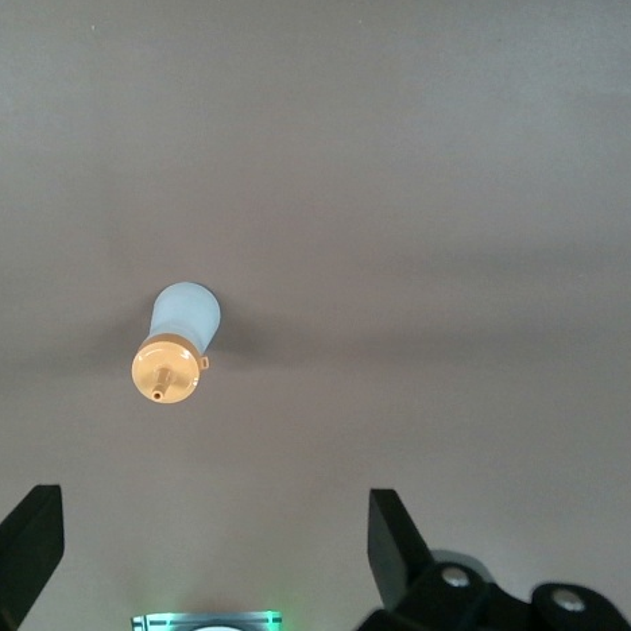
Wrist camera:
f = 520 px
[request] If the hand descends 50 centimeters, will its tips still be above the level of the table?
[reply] no
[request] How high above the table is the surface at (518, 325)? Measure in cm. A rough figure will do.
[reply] It's 0 centimeters up.
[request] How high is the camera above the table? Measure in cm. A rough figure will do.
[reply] The camera is at 53 centimeters.
